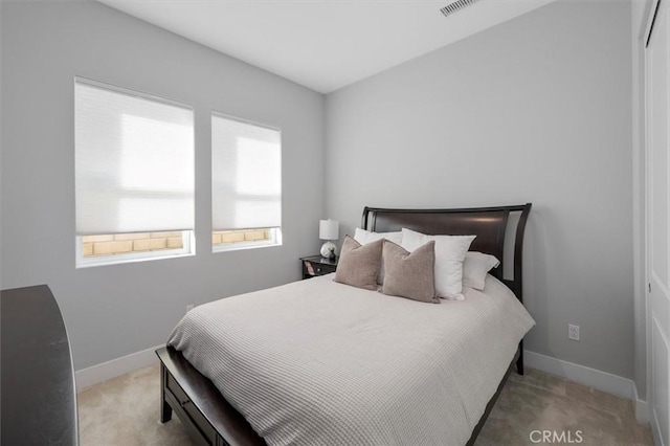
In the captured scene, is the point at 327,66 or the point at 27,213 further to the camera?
the point at 327,66

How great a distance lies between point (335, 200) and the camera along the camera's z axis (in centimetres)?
391

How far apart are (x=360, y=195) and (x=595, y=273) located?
224 cm

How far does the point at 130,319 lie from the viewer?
2434 mm

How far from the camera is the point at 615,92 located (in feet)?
6.73

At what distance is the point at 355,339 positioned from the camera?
4.65 feet

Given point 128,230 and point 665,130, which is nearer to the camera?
point 665,130

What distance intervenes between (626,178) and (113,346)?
12.8 feet

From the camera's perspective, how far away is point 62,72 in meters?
2.12

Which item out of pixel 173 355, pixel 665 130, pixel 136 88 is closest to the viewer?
pixel 665 130

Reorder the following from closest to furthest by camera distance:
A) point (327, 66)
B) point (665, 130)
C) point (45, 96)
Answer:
point (665, 130) < point (45, 96) < point (327, 66)

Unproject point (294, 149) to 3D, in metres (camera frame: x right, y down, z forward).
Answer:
(-0.49, -0.90, 3.68)

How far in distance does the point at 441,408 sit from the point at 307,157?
10.5 ft

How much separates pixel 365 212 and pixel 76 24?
112 inches

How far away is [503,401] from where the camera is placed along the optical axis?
1.98m

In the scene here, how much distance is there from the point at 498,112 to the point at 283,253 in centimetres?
261

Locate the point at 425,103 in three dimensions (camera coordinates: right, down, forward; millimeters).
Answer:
(907, -1201, 3010)

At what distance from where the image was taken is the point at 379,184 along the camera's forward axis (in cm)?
341

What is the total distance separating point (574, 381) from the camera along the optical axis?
221cm

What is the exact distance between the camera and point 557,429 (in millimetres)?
1722

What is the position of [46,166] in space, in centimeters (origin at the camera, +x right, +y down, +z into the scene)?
(-198, -39, 207)

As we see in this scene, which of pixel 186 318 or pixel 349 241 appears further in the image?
pixel 349 241

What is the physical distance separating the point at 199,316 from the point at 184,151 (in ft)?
5.52
